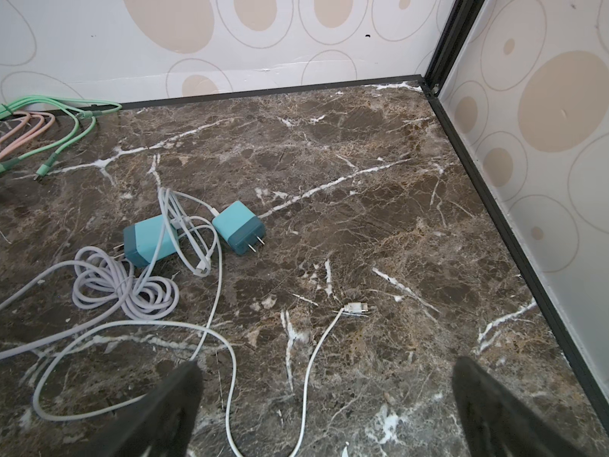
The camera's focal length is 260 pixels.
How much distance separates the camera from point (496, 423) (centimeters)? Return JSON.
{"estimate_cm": 6.7}
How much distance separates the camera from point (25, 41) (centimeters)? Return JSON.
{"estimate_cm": 36.6}
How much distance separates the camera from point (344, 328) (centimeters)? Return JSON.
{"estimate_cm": 27.0}
